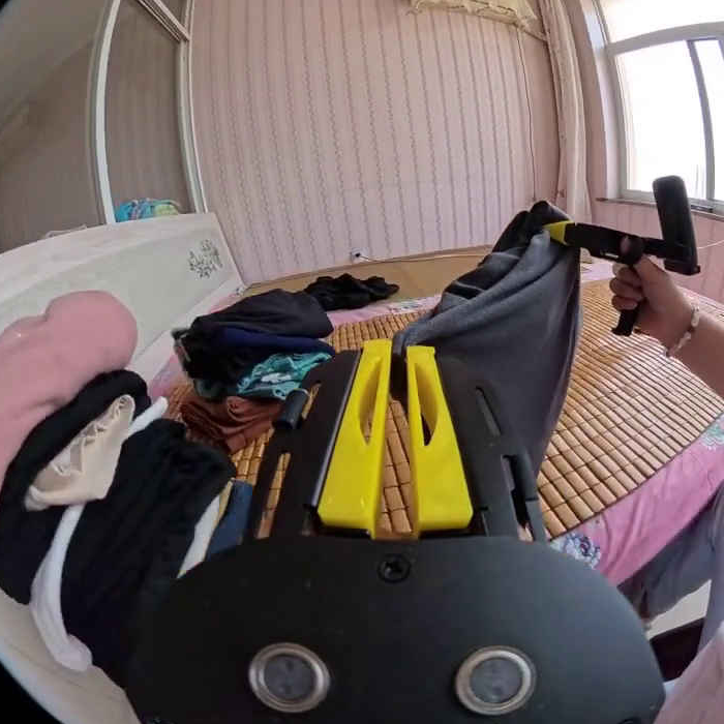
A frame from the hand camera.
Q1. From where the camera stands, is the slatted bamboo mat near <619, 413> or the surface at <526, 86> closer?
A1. the slatted bamboo mat near <619, 413>

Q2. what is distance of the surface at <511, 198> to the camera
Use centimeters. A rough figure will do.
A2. around 178cm

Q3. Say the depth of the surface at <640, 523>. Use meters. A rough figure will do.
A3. around 0.24m

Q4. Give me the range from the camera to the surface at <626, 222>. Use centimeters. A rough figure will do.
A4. around 131cm

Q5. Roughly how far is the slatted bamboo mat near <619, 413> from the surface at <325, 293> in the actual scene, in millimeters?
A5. around 1052mm

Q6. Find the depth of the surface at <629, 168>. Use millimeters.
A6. around 1206mm

